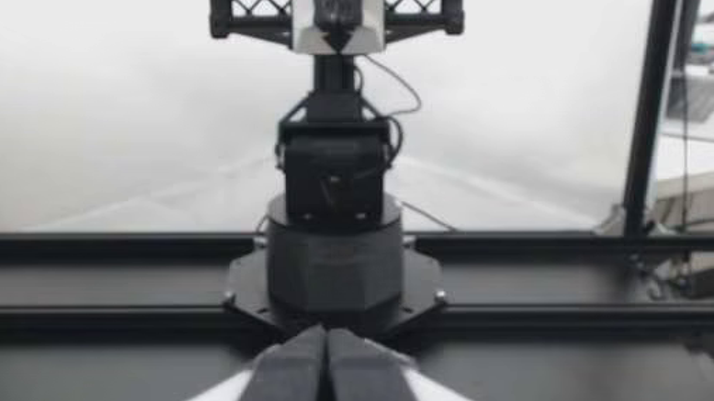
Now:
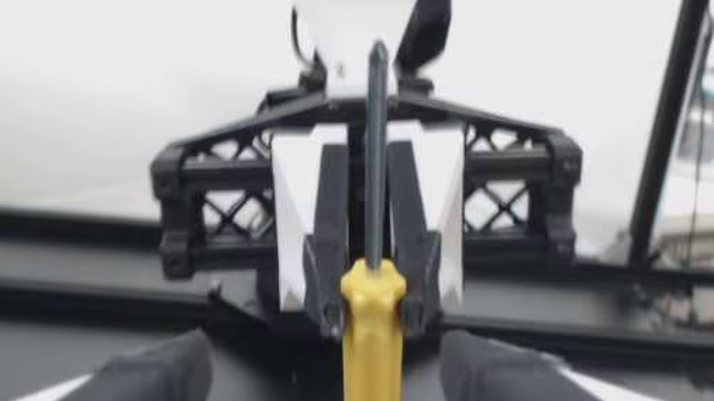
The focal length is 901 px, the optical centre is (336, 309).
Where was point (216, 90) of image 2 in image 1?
[214, 101]
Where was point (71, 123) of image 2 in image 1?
[79, 146]
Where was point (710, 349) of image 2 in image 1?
[706, 315]
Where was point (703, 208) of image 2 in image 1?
[698, 170]
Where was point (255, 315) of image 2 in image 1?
[269, 322]
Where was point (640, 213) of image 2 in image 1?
[632, 185]
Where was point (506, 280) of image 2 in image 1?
[507, 262]
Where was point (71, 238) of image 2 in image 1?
[90, 257]
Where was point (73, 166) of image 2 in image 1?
[86, 187]
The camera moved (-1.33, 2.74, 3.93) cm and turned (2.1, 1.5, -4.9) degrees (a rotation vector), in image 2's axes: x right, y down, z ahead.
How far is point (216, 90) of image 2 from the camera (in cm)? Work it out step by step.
Same point in image 1: (214, 101)
Lens distortion: small
Without the rotation = (214, 101) rotated by (-2.1, -1.5, 4.9) degrees = (208, 124)
Shift in y = 124 - 90 = 34 px
Pixels from centre = 124 - 309 = -185 px
Depth = (focal length * move down - pixels from centre * move ahead) / shift = (901 * 2.74 - (-185) * 3.93) / 34 = (2468.74 - (-727.05)) / 34 = 3195.79 / 34 = 94.0 cm
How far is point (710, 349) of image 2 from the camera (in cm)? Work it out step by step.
Same point in image 1: (706, 315)
Lens distortion: small
Without the rotation = (706, 315) rotated by (-2.1, -1.5, 4.9) degrees = (676, 378)
Shift in x = 676 - 710 = -34 px
Pixels from centre = 676 - 336 = 340 px
Depth = (focal length * move right - pixels from centre * move ahead) / shift = (901 * (-1.33) - 340 * 3.93) / (-34) = (-1198.33 - 1336.2) / (-34) = -2534.53 / (-34) = 74.5 cm
